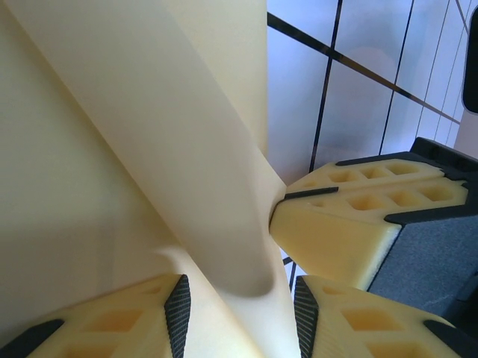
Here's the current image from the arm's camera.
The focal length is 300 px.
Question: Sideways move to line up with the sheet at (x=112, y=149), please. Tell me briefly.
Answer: Probably 3.1 cm left.

